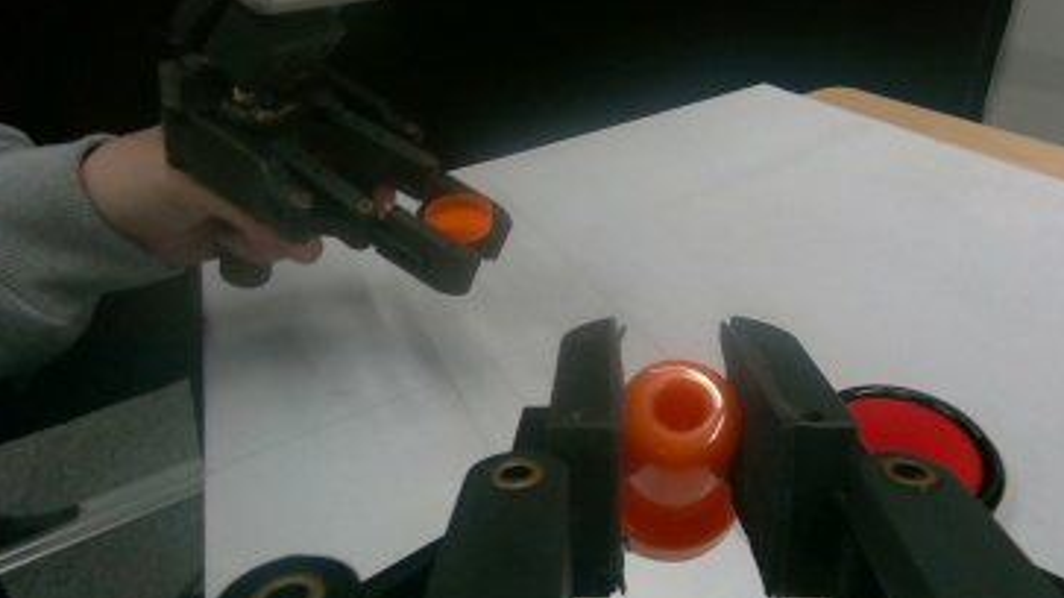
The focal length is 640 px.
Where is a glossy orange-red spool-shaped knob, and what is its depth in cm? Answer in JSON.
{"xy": [681, 403], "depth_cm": 8.4}
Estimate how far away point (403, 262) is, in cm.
24.3
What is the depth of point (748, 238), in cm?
37.4
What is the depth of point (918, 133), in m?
0.515
